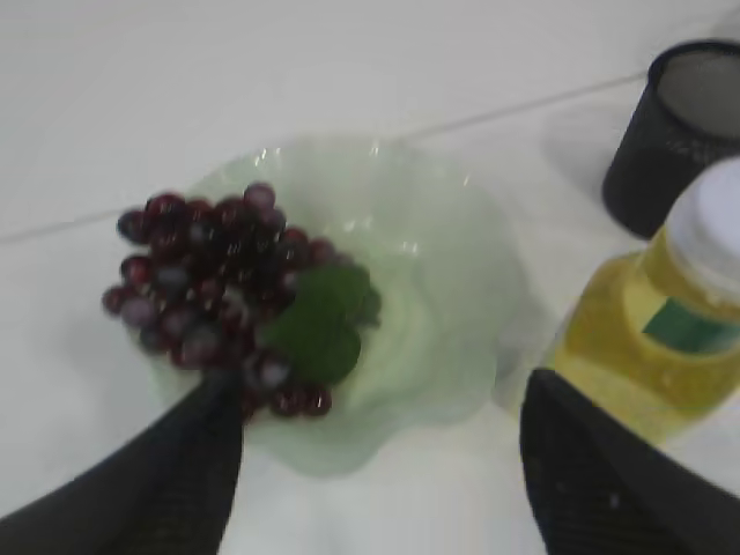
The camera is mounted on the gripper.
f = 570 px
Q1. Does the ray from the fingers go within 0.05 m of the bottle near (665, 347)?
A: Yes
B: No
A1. B

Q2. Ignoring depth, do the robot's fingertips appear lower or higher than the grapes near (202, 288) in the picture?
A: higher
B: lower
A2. B

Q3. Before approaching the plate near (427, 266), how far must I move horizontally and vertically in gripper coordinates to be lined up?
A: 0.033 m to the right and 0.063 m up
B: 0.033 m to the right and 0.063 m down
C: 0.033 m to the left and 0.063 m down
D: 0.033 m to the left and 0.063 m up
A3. B

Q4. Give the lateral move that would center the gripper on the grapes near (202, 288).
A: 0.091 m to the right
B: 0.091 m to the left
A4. B

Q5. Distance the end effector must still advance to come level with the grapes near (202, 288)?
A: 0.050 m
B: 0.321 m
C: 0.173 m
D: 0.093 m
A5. C

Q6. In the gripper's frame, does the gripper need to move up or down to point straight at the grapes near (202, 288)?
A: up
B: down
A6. B

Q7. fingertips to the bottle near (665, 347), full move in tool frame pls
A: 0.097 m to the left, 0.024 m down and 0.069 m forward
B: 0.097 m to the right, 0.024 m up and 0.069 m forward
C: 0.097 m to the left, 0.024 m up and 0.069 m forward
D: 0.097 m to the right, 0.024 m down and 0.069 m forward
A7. D

